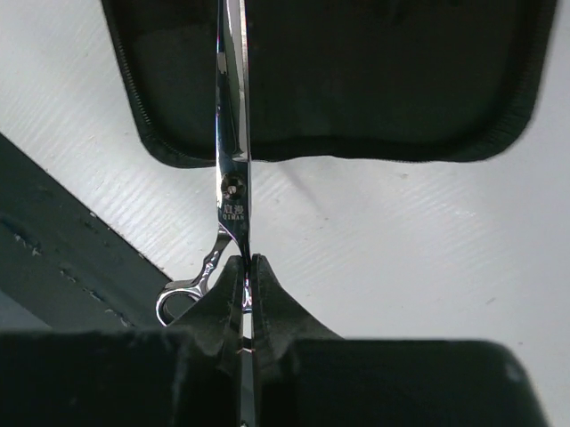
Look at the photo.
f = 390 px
How far into the scene is the spot at (546, 254), counting from the camera? Reply in plain English. About 25.6 centimetres.
Is the open black zip case near (373, 80) more distant from the camera than 30 centimetres? (Use None if it's out of view.) no
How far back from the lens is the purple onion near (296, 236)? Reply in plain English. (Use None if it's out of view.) None
